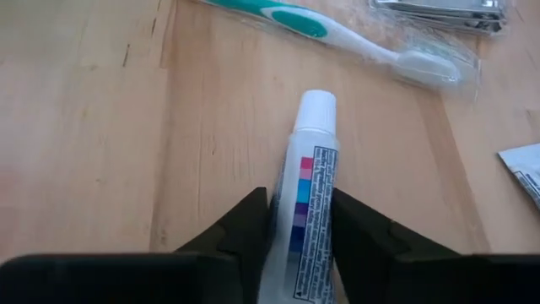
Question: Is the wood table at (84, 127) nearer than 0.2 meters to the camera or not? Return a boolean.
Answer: True

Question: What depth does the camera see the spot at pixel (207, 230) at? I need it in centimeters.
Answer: About 7.1 centimeters.

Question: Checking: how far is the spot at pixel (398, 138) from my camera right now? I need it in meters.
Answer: About 0.132 meters.

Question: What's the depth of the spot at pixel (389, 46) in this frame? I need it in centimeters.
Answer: About 15.3 centimeters.

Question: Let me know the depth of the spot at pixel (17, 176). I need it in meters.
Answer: About 0.105 meters.

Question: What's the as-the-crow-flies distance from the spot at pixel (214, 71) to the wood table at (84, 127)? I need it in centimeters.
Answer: About 6.2 centimeters.

